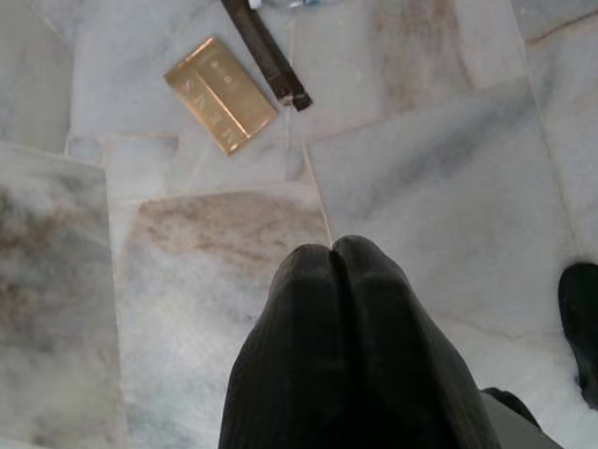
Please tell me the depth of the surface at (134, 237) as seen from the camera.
0.674m
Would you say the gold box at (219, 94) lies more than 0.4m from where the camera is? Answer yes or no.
yes
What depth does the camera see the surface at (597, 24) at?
0.606m
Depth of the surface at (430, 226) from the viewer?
0.628m
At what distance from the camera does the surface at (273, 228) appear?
0.651m
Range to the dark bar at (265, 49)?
0.625m
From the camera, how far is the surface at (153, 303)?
0.673m
